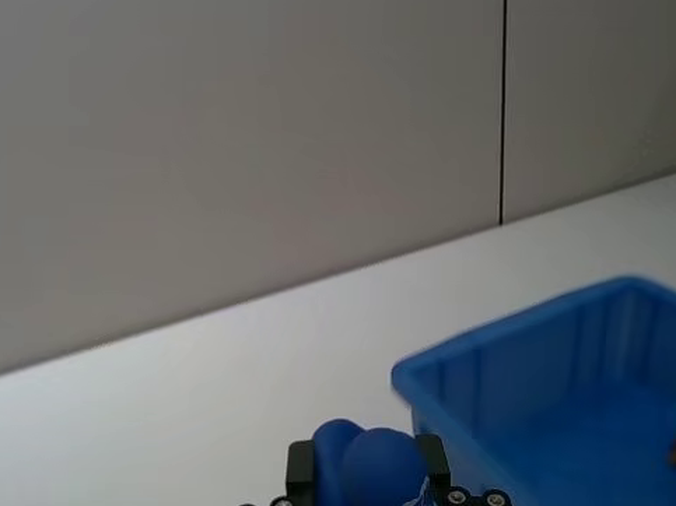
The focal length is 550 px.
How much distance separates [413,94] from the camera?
51.1 cm

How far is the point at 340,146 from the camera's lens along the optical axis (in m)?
0.498

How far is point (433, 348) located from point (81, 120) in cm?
30.3

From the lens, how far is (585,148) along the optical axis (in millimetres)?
623

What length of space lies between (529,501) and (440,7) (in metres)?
0.430

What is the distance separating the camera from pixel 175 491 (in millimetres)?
299

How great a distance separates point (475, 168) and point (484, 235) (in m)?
0.071

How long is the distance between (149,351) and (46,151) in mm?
167

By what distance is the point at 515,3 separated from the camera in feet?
1.717

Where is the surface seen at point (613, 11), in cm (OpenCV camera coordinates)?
(28.4, -24.8, 57.2)

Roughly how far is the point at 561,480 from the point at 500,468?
0.093 m

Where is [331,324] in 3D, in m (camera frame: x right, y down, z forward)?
(-0.006, 0.059, 0.447)

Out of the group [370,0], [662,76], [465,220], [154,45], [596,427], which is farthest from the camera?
[662,76]

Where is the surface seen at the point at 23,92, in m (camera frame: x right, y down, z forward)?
(-0.218, -0.111, 0.383)

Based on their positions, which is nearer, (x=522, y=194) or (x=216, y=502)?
(x=216, y=502)

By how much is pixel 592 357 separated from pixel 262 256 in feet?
0.940

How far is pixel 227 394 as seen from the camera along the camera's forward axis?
0.375 m

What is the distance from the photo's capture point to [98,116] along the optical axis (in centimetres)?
40.8

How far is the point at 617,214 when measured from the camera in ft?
1.944

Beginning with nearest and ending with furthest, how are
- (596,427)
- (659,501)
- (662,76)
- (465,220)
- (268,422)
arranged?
(659,501)
(596,427)
(268,422)
(465,220)
(662,76)

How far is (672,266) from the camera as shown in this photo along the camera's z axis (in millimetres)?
484

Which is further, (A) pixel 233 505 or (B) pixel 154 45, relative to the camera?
(B) pixel 154 45

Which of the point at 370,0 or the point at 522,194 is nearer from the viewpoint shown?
the point at 370,0
